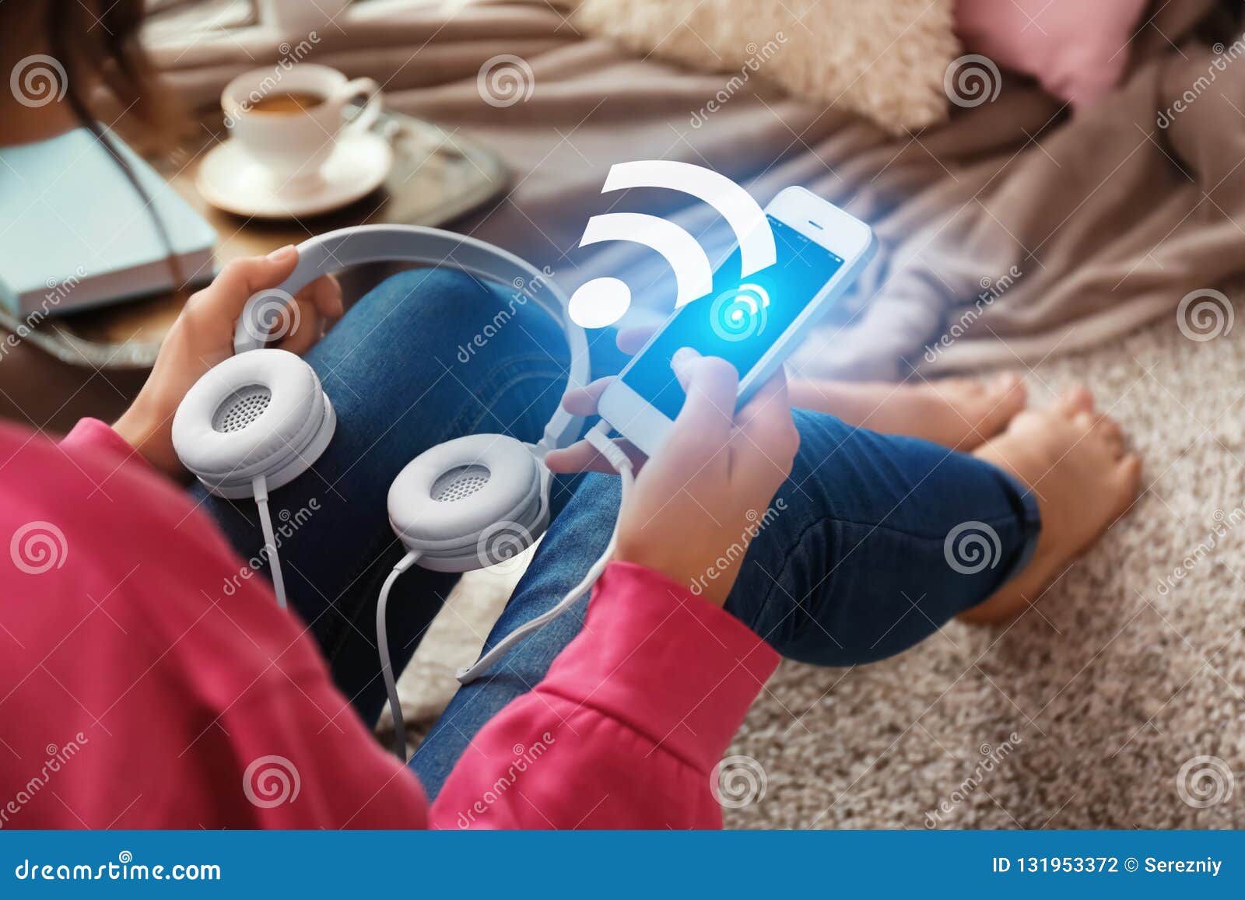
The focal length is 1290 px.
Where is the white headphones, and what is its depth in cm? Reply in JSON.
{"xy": [300, 423], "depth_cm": 49.3}
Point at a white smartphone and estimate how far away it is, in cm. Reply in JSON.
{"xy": [745, 314], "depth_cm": 50.2}
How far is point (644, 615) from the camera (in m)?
0.44
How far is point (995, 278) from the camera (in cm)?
70.5
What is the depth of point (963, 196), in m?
0.73
